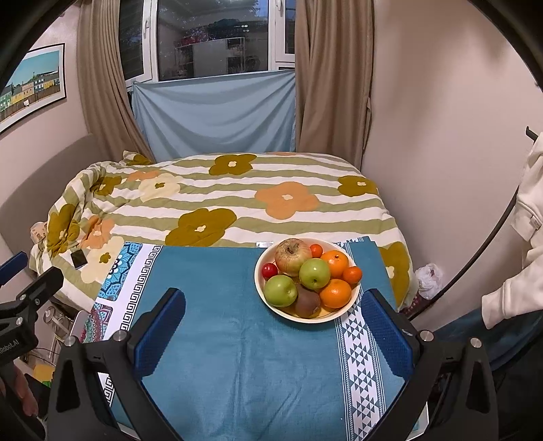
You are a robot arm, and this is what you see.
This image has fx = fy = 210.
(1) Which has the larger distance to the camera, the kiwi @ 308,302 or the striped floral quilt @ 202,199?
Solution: striped floral quilt
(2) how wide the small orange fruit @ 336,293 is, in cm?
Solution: 5.5
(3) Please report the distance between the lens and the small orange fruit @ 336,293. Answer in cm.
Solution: 32.6
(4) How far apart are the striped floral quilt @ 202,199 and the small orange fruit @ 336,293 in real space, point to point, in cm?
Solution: 79.5
